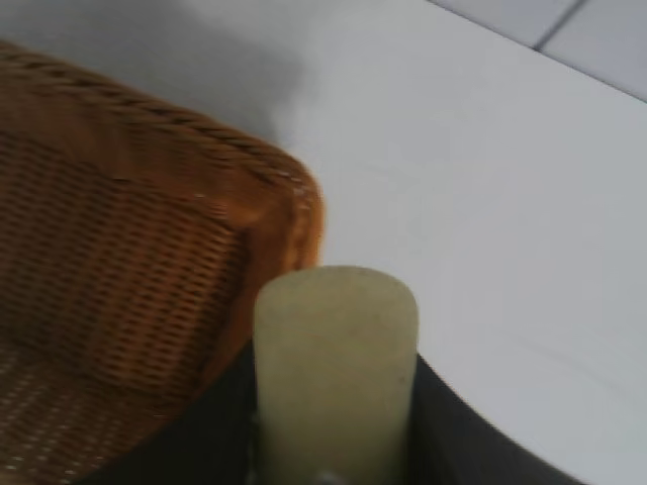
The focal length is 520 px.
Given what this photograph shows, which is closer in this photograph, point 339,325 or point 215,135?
point 339,325

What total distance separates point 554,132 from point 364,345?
0.291 m

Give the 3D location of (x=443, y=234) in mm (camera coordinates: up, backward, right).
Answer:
(-2, -319, 72)

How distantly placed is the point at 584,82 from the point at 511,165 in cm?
7.2

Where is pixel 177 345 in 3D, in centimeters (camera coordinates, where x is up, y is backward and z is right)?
(-6.6, -30.2, -8.7)

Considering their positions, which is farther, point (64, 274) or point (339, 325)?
point (64, 274)

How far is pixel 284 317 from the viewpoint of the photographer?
87mm

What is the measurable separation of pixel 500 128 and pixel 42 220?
282mm

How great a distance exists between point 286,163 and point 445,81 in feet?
0.459

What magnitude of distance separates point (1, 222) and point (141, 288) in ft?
0.293

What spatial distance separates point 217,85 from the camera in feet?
1.060

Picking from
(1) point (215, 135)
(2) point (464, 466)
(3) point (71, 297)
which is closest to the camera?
(2) point (464, 466)

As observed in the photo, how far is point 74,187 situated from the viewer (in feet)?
1.013

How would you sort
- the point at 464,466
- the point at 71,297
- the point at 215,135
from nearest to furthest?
the point at 464,466, the point at 215,135, the point at 71,297

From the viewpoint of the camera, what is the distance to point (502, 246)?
0.320 meters

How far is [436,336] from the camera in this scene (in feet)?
1.034

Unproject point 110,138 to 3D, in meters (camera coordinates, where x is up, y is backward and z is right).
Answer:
(0.049, -0.279, -0.116)

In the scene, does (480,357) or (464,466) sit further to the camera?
(480,357)

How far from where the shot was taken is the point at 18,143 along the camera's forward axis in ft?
1.006

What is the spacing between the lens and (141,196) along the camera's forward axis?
309mm

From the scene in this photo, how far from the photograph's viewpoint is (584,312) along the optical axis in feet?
1.047

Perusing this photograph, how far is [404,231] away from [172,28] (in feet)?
0.629

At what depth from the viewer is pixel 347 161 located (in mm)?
320
